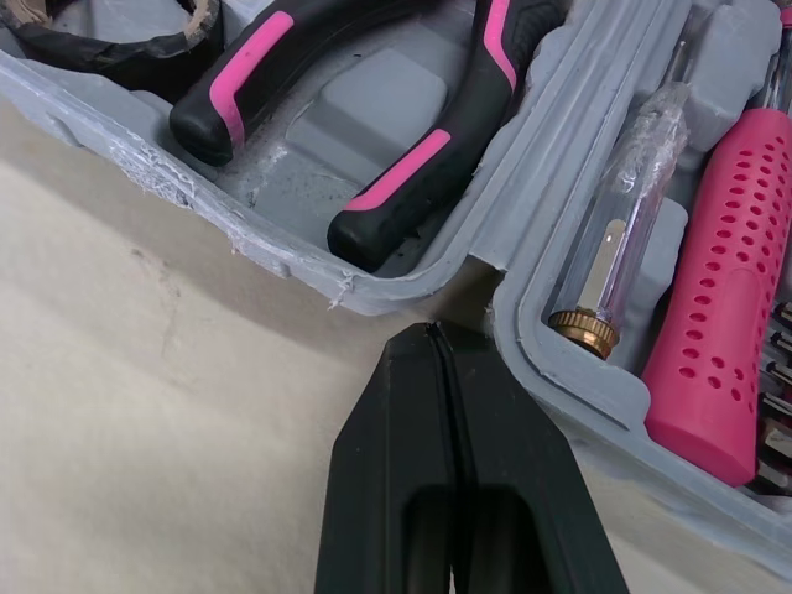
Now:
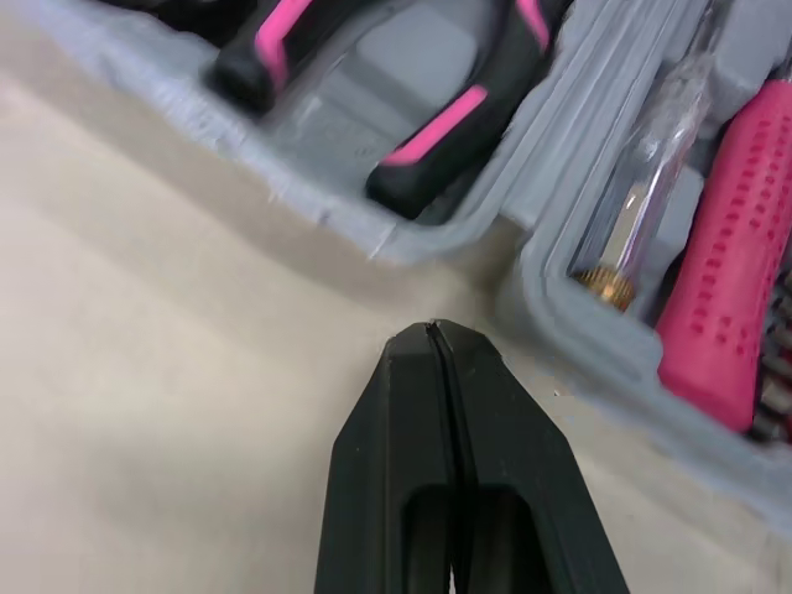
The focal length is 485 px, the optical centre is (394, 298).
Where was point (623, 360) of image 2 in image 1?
[606, 410]
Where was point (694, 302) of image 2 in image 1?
[683, 343]
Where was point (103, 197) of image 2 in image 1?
[64, 255]
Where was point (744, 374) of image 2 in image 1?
[741, 420]
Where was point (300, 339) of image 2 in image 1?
[265, 396]
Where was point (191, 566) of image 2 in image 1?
out of view
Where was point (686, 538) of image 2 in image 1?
out of view
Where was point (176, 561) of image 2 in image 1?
out of view
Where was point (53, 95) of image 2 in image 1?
[17, 155]
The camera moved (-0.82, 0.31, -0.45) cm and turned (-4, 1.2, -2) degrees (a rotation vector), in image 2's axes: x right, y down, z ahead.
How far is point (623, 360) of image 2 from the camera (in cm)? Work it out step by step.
Match in image 1: (606, 410)
Lens distortion: small
Without the rotation = (606, 410) rotated by (4, -1.2, 2) degrees = (588, 381)
Disparity in x = 588 - 623 = -35 px
Pixels from centre = 588 - 394 = 194 px
Depth = (focal length · move right - pixels from centre · move ahead) / disparity = (485 · (-0.82) - 194 · (-0.45)) / (-35) = (-397.7 - (-87.3)) / (-35) = -310.4 / (-35) = 8.9 cm
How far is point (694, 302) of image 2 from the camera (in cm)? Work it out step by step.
Match in image 1: (683, 343)
Lens distortion: small
Without the rotation = (683, 343) rotated by (4, -1.2, 2) degrees = (667, 318)
Disparity in x = 667 - 694 = -27 px
Pixels from centre = 667 - 394 = 273 px
Depth = (focal length · move right - pixels from centre · move ahead) / disparity = (485 · (-0.82) - 273 · (-0.45)) / (-27) = (-397.7 - (-122.85)) / (-27) = -274.85 / (-27) = 10.2 cm
